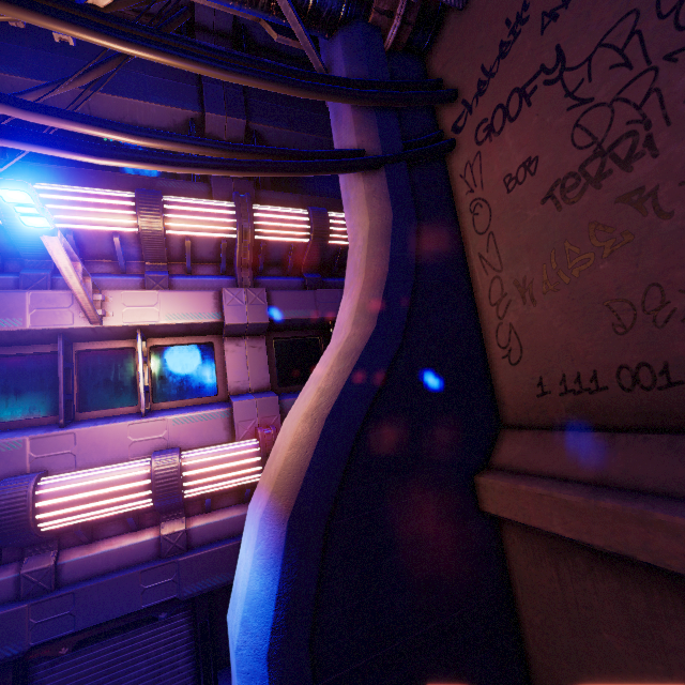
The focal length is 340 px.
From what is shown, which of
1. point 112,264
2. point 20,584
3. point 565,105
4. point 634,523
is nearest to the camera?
point 634,523

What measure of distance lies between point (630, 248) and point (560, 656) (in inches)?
184

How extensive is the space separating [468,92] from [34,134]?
18.1 ft

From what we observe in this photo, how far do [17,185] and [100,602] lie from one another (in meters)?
5.84

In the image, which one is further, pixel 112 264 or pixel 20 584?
pixel 112 264

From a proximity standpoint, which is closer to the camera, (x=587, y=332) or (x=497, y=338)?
(x=587, y=332)

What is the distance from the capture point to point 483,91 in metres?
4.96

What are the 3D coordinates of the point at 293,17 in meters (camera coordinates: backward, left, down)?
(-4.79, 0.68, -4.54)

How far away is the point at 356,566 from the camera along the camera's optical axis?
381 centimetres

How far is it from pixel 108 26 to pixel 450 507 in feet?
21.3

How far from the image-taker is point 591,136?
3738mm

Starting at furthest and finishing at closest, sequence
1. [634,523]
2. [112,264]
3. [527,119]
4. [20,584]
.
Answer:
[112,264], [20,584], [527,119], [634,523]

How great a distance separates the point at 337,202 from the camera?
8.47 metres

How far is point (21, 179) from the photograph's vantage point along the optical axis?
3.15m

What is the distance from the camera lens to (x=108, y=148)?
11.0ft

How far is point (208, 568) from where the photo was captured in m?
5.88

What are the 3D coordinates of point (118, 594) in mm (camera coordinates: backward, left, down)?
(-5332, 3491, 3924)

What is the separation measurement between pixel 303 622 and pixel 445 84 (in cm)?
758

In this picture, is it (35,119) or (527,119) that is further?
(527,119)

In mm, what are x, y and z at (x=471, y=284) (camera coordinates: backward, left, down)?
(-5398, -2033, -919)

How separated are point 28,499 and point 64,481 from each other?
41cm

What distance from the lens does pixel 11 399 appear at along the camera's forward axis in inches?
229

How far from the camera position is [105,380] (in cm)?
641
